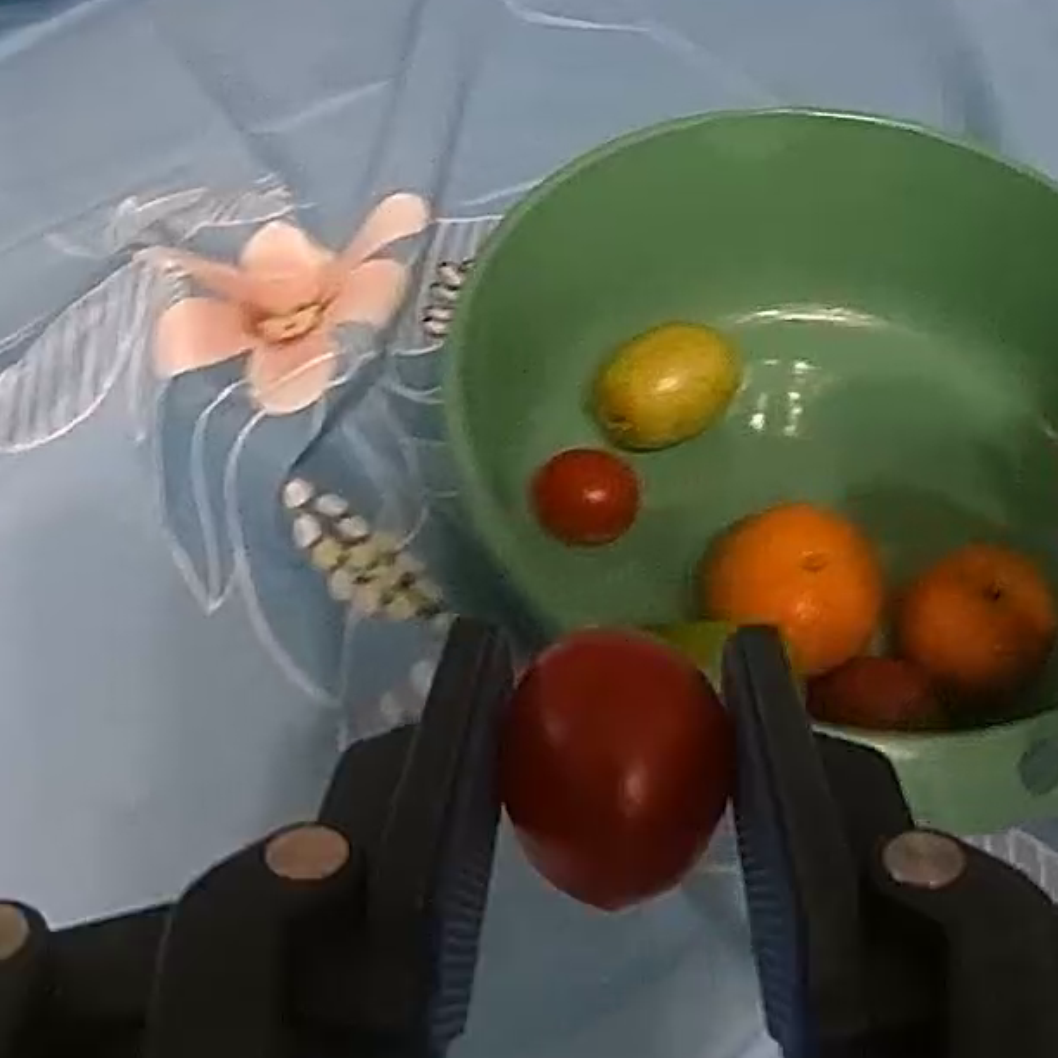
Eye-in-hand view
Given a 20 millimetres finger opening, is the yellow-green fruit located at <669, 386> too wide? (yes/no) Yes
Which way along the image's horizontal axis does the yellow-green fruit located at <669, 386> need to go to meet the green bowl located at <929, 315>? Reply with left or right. Right
